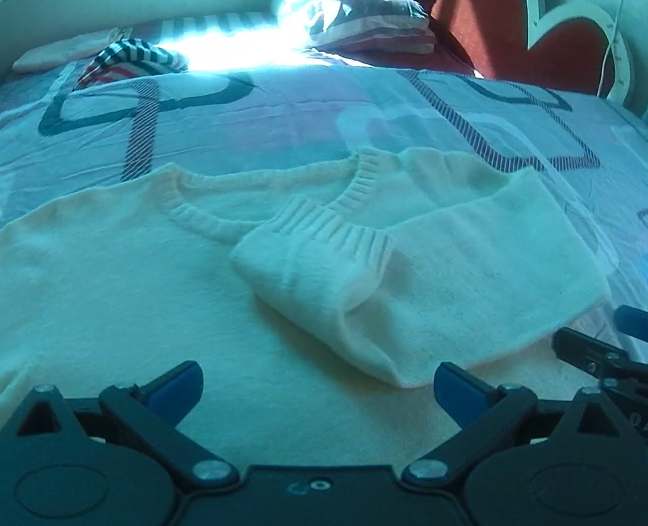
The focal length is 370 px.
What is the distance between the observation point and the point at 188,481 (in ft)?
0.181

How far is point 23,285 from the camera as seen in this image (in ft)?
0.590

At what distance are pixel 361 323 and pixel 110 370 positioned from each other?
138mm

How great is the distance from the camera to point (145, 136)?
300 millimetres

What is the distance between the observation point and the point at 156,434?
0.228 ft

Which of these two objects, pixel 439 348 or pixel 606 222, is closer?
pixel 439 348

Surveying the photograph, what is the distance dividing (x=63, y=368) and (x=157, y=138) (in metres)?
0.223

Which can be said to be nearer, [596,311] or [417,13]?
[596,311]

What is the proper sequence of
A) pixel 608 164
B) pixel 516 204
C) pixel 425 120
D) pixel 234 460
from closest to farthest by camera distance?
pixel 234 460, pixel 516 204, pixel 425 120, pixel 608 164

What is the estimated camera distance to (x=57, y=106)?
328mm

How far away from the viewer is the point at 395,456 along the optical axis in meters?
0.154

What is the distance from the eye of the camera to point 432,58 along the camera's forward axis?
4.051 feet

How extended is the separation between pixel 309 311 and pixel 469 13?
4.971ft

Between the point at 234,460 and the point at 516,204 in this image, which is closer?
the point at 234,460

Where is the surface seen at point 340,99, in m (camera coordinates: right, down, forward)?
(0.017, -0.178, 0.370)

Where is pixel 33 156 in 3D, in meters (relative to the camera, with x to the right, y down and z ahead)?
(-0.290, -0.111, 0.271)

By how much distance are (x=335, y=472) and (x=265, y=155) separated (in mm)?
272

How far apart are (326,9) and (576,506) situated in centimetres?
142.7

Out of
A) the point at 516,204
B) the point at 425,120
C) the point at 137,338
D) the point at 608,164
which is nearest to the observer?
the point at 137,338

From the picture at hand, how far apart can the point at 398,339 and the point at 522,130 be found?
372 millimetres

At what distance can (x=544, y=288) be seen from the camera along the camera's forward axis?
0.731ft

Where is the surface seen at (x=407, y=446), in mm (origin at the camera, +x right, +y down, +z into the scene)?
(40, 88, 158)

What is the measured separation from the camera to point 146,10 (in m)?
1.325
